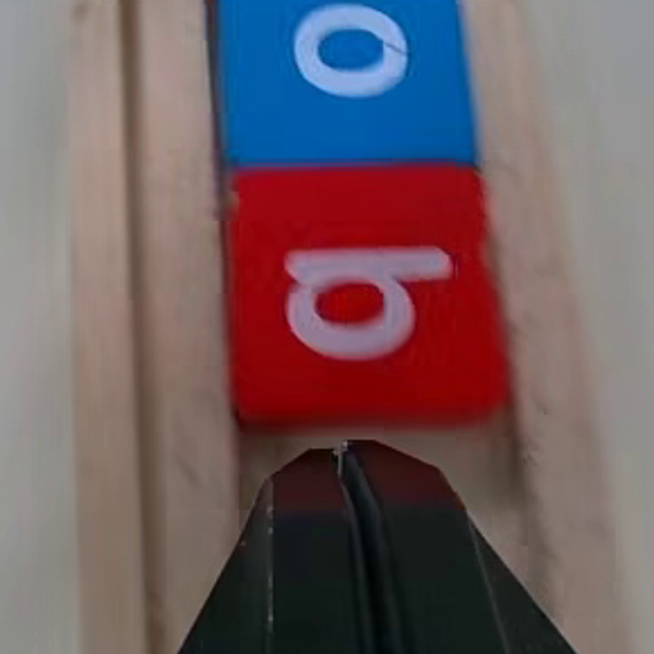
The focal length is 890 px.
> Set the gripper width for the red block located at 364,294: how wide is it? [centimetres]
Roughly 3.0 centimetres.
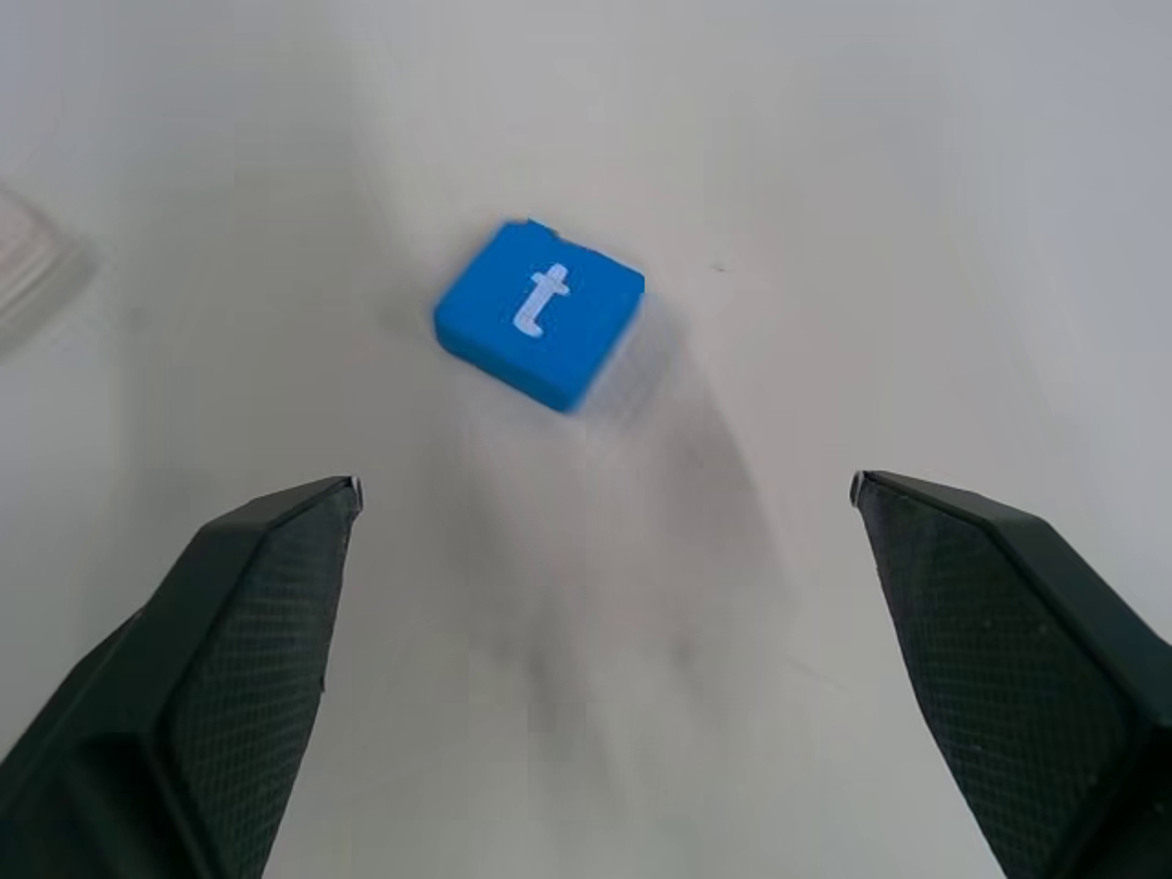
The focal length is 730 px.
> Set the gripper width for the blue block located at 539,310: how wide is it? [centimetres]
Roughly 3.5 centimetres.
